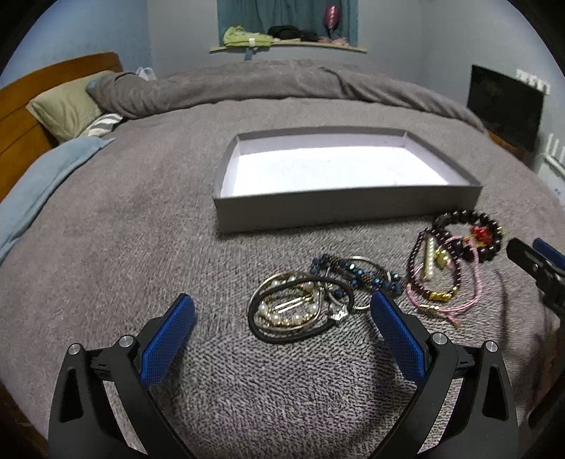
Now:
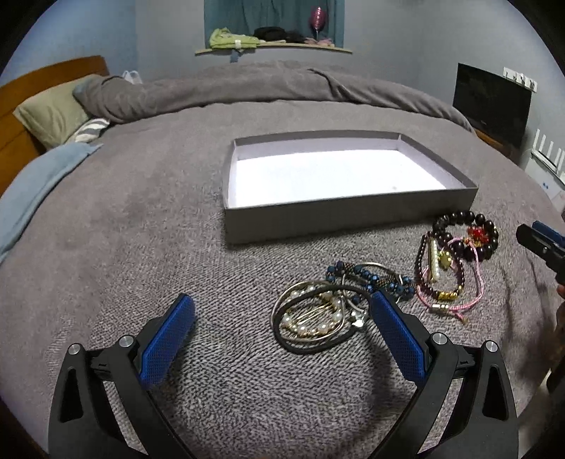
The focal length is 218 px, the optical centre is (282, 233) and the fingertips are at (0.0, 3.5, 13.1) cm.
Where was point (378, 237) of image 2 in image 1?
[370, 231]
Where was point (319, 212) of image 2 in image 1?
[311, 204]
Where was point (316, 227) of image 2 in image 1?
[308, 219]
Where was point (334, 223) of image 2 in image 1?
[327, 216]
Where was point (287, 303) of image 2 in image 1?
[266, 292]
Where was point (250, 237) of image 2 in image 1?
[241, 227]
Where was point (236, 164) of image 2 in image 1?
[238, 158]
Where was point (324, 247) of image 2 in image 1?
[312, 239]
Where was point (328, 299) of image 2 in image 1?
[309, 291]
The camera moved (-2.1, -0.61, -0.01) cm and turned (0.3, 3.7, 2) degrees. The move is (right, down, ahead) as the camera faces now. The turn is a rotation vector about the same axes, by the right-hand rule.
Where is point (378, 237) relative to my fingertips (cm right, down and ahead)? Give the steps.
In image 1: (370, 231)
Lens distortion: small
With the camera's turn undone = (370, 231) rotated by (-0.3, -3.7, -2) degrees = (354, 229)
Parallax in x = 354 - 378 = -24 px
Pixels from centre = 354 - 282 = 72 px
Depth = (focal length * move right - pixels from centre * move ahead) / parallax = (218 * (-2.1) - 72 * (-0.01)) / (-24) = (-457.8 - (-0.72)) / (-24) = -457.08 / (-24) = 19.0 cm
Right of the camera ~ 8.9 cm
Down from the camera ~ 0.3 cm
From the fingertips = (right, down, depth) - fingertips = (8.9, 0.3, 19.0) - (0.0, 3.5, 13.1) = (8.9, -3.2, 5.9) cm
Between the fingers? no
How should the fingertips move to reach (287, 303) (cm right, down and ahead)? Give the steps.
In image 1: (266, 292)
Lens distortion: small
With the camera's turn undone = (266, 292) rotated by (-0.3, -3.7, -2) degrees = (254, 294)
Parallax in x = 254 - 287 = -33 px
Pixels from centre = 254 - 282 = -28 px
Depth = (focal length * move right - pixels from centre * move ahead) / parallax = (218 * (-2.1) - (-28) * (-0.01)) / (-33) = (-457.8 - 0.28) / (-33) = -458.08 / (-33) = 13.9 cm
Right of the camera = (x - centre x) * depth / focal length = (287 - 282) * 13.9 / 218 = 0.3 cm
Down from the camera = (y - centre y) * depth / focal length = (303 - 233) * 13.9 / 218 = 4.5 cm
From the fingertips = (right, down, depth) - fingertips = (0.3, 4.5, 13.9) - (0.0, 3.5, 13.1) = (0.3, 1.0, 0.8) cm
Between the fingers? maybe
